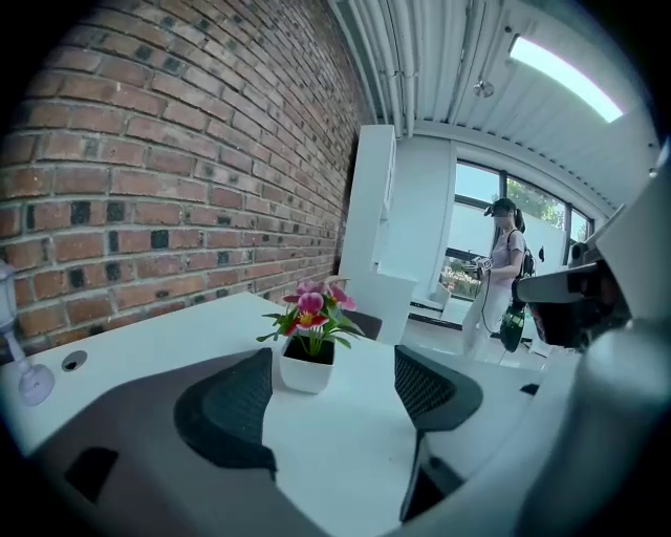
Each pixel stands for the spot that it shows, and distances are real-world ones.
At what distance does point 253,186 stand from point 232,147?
13.7 cm

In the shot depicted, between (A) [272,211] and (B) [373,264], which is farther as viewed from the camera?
(B) [373,264]

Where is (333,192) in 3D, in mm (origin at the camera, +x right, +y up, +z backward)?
(-12, 511, -1002)

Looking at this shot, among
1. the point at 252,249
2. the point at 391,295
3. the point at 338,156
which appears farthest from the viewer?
the point at 391,295

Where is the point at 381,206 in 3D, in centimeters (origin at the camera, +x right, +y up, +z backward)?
(32.1, 44.2, -105.4)

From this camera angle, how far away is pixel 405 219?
1.92 m

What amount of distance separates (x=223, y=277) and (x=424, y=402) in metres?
0.53

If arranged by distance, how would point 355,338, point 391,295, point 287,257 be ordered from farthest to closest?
1. point 391,295
2. point 287,257
3. point 355,338

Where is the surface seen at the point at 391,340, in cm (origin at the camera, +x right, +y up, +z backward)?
(45.3, -58.4, -117.9)

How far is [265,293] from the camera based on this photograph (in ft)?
2.02

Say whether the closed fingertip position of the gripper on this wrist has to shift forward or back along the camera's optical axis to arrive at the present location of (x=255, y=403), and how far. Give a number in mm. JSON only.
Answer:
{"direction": "back", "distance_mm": 51}

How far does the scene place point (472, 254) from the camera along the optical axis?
1905 millimetres

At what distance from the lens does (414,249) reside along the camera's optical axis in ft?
6.38

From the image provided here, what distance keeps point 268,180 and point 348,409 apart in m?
0.65

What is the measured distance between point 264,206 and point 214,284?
1.023 feet

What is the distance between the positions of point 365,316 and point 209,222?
1.09 meters

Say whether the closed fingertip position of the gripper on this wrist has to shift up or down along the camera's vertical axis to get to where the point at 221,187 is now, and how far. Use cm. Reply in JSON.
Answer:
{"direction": "up", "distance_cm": 27.6}

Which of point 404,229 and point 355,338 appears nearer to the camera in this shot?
point 355,338

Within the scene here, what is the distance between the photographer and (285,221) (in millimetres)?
642

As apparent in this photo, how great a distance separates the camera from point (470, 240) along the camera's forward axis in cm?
189.5

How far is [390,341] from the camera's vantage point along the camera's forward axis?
3.881ft

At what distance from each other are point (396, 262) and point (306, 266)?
150.3 cm

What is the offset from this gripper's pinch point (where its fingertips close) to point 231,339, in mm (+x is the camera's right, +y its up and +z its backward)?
(-218, -90, -160)

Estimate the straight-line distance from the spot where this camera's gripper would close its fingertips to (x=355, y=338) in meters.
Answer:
0.27

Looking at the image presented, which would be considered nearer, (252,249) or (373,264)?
(252,249)

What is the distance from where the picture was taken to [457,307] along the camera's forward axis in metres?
1.94

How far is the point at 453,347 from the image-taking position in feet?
5.02
